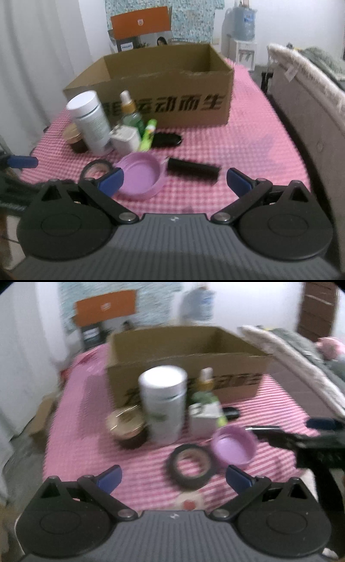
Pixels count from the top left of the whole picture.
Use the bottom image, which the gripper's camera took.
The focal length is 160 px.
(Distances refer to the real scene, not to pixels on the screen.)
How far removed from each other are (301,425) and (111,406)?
421 mm

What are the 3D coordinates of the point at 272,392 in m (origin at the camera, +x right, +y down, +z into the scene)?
(0.259, -0.096, 0.356)

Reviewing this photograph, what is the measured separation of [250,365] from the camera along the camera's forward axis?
0.257m

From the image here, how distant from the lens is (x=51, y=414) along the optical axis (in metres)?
0.776

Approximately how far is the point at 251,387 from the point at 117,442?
280 millimetres

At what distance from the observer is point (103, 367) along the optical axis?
0.428 m

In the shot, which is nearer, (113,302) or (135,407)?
(135,407)

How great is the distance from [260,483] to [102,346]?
1.996 ft

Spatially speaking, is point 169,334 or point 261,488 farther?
point 169,334

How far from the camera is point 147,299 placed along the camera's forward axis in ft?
4.375

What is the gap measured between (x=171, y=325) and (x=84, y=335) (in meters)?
1.137

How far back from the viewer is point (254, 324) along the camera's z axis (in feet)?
5.960

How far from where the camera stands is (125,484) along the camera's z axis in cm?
20.4

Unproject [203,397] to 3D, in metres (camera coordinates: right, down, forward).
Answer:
(0.046, -0.048, 0.239)

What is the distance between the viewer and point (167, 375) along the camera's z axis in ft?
0.606

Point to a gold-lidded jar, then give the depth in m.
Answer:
(128, 428), 0.214 m

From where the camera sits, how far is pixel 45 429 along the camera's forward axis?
0.681 meters
